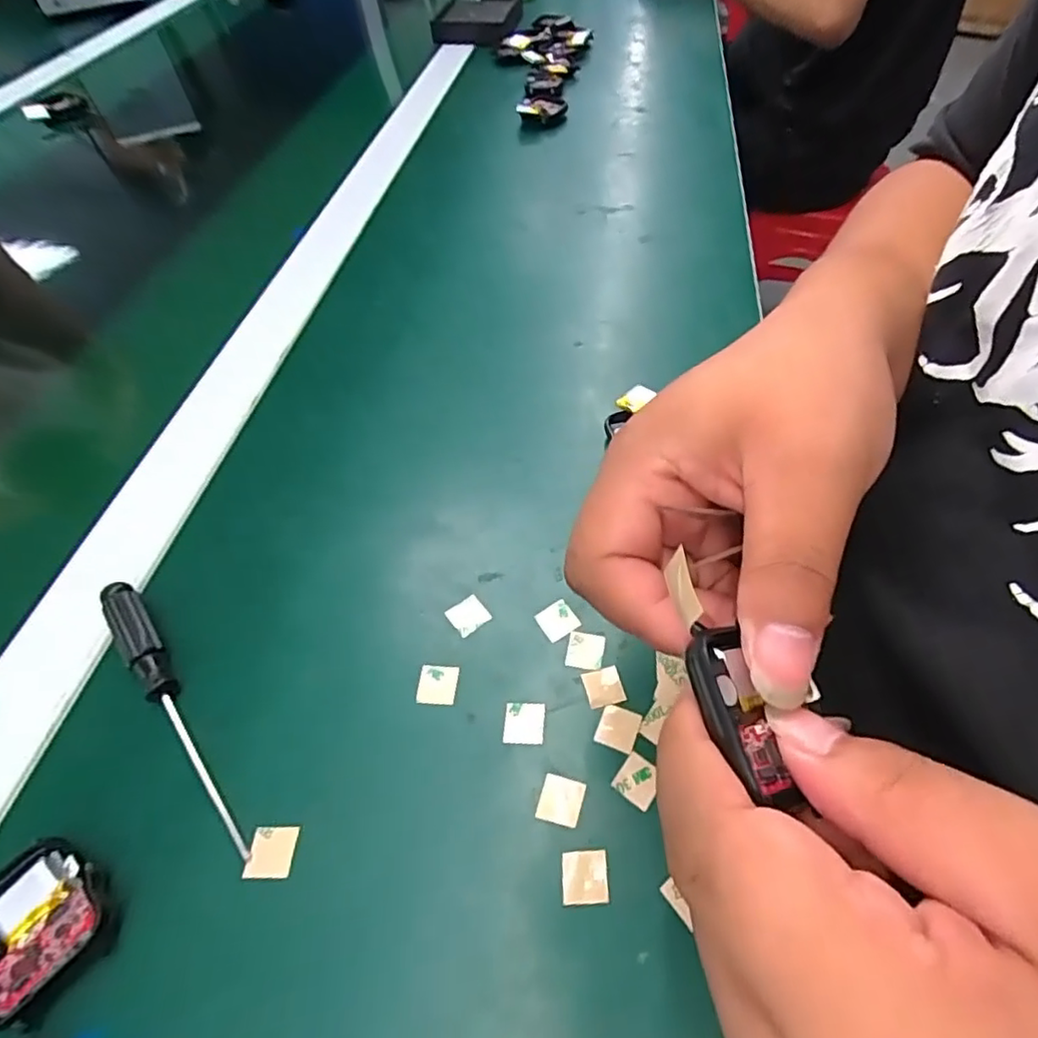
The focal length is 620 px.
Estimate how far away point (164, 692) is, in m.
0.233
